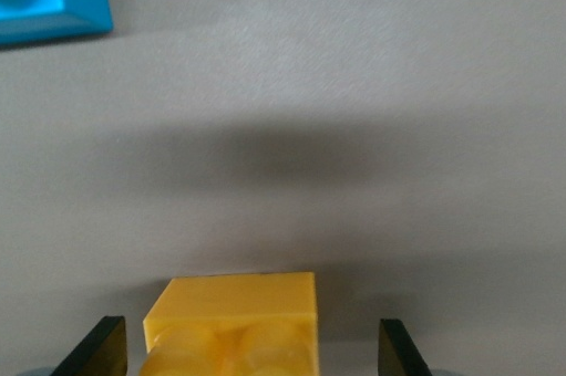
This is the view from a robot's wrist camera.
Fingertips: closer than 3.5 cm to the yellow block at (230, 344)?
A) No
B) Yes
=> B) Yes
